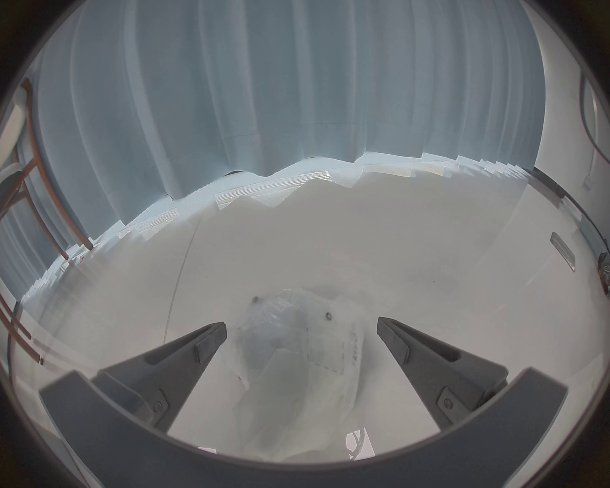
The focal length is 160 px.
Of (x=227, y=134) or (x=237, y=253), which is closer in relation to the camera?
(x=237, y=253)

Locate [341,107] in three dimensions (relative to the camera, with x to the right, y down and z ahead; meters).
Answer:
(0.083, -0.300, 0.294)

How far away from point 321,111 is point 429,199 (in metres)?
0.304

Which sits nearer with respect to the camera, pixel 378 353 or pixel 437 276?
pixel 378 353

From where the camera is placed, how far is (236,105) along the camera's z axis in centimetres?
24.7

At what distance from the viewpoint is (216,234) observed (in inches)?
10.15

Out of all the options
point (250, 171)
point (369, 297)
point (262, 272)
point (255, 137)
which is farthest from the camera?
point (250, 171)

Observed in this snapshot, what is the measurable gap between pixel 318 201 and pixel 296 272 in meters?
0.156

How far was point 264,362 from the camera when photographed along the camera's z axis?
11.7cm

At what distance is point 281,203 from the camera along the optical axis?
30.1cm

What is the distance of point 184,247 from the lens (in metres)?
0.243

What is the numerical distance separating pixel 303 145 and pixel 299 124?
53 mm

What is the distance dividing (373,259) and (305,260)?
0.081 m

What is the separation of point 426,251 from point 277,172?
33.3 cm

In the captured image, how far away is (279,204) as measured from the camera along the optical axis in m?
0.302

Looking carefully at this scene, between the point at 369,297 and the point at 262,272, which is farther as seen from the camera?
the point at 262,272

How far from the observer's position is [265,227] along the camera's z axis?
254mm

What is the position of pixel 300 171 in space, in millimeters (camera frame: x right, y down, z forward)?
(-10, -185, 402)

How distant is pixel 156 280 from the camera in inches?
7.64

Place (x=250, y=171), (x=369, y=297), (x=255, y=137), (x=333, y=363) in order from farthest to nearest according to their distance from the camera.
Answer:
(x=250, y=171) > (x=255, y=137) > (x=369, y=297) > (x=333, y=363)

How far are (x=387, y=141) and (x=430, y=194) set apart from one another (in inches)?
8.05

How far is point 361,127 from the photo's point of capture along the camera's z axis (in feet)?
1.049

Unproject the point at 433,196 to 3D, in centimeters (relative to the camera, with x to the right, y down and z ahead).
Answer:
(27.0, -10.0, 28.1)
